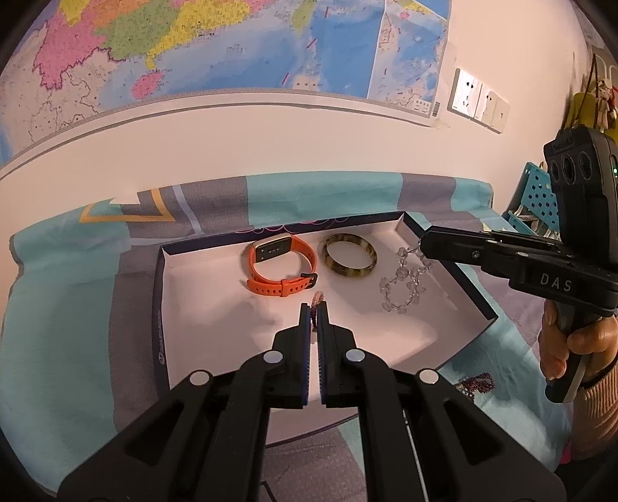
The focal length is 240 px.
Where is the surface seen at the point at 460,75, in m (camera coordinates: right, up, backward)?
(0.264, 0.308, -0.271)

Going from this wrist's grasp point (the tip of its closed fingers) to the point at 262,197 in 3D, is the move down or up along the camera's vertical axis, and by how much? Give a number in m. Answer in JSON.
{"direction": "up", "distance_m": 0.100}

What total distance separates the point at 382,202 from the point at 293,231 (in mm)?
192

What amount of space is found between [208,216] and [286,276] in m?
0.14

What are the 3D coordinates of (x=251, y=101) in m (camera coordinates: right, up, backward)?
(-0.069, 0.170, -0.229)

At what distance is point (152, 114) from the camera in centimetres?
18.9

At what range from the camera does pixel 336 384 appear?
6.9 centimetres

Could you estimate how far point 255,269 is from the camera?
230 millimetres

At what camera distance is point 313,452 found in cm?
11.8

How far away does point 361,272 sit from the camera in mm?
239

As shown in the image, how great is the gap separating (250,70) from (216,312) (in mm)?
253

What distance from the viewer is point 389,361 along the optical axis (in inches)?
6.97

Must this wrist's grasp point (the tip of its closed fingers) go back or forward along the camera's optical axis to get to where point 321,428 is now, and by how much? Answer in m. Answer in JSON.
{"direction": "back", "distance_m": 0.021}

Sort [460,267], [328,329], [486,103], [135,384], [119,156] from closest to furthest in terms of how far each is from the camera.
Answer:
1. [328,329]
2. [135,384]
3. [119,156]
4. [460,267]
5. [486,103]

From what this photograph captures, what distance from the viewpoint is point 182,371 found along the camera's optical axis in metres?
0.14

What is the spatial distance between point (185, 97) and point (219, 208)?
0.14m

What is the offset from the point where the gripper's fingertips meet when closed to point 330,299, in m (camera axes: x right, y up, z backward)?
(0.019, -0.012, -0.087)

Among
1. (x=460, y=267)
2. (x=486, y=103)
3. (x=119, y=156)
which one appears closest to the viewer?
(x=119, y=156)

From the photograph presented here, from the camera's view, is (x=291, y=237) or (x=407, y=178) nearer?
(x=291, y=237)

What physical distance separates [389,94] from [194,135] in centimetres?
26.8

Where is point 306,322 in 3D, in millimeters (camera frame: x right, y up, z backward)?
(-2, -33, -102)

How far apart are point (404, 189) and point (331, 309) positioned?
27.2cm

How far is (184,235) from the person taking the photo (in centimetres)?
27.8

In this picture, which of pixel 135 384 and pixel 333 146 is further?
pixel 333 146

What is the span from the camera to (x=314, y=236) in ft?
0.86

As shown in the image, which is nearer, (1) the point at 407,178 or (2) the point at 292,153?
(2) the point at 292,153

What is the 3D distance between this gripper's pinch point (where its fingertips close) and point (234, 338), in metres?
0.08
